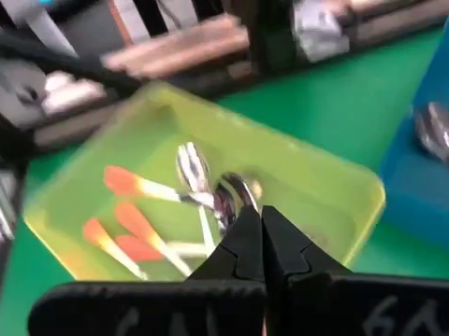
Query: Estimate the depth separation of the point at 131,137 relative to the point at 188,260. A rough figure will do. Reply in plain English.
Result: Looks like 2 inches.
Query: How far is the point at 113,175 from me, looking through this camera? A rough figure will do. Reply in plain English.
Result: Depth: 13 inches.
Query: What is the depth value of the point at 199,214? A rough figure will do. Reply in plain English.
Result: 12 inches from the camera.
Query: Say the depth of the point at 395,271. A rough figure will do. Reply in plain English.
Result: Roughly 9 inches.
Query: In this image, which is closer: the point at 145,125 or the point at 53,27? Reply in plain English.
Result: the point at 145,125
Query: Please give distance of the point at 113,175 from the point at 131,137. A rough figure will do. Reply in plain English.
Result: Best guess: 2 inches.
